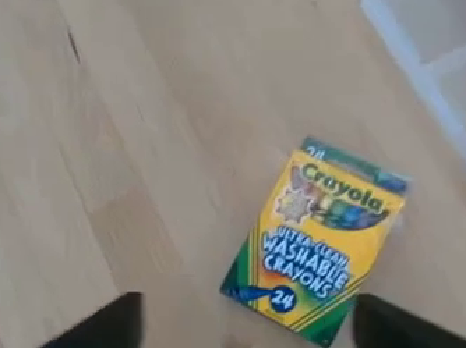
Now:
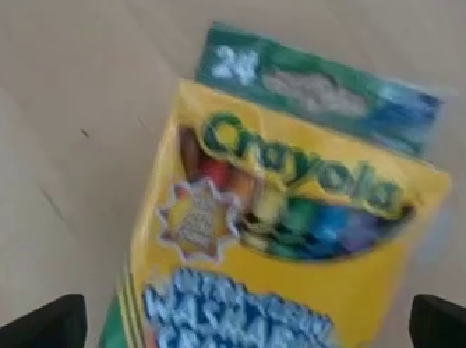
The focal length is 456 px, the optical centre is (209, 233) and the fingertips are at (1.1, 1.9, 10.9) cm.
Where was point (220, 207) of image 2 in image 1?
[305, 201]
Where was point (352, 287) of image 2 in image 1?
[359, 243]
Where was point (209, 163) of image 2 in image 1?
[302, 182]
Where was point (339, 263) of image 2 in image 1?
[354, 231]
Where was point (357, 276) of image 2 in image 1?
[363, 238]
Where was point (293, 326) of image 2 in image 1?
[331, 260]
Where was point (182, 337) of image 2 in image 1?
[276, 260]
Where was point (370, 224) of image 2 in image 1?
[368, 216]
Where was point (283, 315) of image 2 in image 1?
[327, 253]
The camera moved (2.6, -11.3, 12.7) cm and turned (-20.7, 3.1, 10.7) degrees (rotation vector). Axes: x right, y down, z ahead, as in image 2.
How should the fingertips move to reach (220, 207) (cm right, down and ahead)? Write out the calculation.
Match in image 1: (305, 201)
Lens distortion: small
Corrected for the turn = (305, 201) rotated by (20.7, -3.1, -10.7) degrees = (263, 8)
Disparity in y = 8 − 207 = -199 px
Pixels from centre = 8 − 233 = -225 px
Depth = (focal length × move down − pixels from centre × move ahead) / disparity = (456 × (-11.3) − (-225) × 12.7) / (-199) = (-5152.8 − (-2857.5)) / (-199) = -2295.3 / (-199) = 11.5 cm
Right of the camera = (x − centre x) × depth / focal length = (220 − 209) × 11.5 / 456 = 0.3 cm
Down from the camera = (y − centre y) × depth / focal length = (207 − 233) × 11.5 / 456 = -0.7 cm
Offset = (right, down, depth) − fingertips = (0.3, -0.7, 11.5) − (1.1, 1.9, 10.9) = (-0.8, -2.6, 0.6) cm
Between the fingers? no
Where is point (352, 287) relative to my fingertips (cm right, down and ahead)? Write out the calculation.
Match in image 1: (359, 243)
Lens distortion: small
Corrected for the turn = (359, 243) rotated by (20.7, -3.1, -10.7) degrees = (325, 46)
Disparity in y = 46 − 287 = -241 px
Pixels from centre = 46 − 233 = -187 px
Depth = (focal length × move down − pixels from centre × move ahead) / disparity = (456 × (-11.3) − (-187) × 12.7) / (-241) = (-5152.8 − (-2374.9)) / (-241) = -2777.9 / (-241) = 11.5 cm
Right of the camera = (x − centre x) × depth / focal length = (352 − 209) × 11.5 / 456 = 3.6 cm
Down from the camera = (y − centre y) × depth / focal length = (287 − 233) × 11.5 / 456 = 1.4 cm
Offset = (right, down, depth) − fingertips = (3.6, 1.4, 11.5) − (1.1, 1.9, 10.9) = (2.5, -0.5, 0.6) cm
Between the fingers? maybe
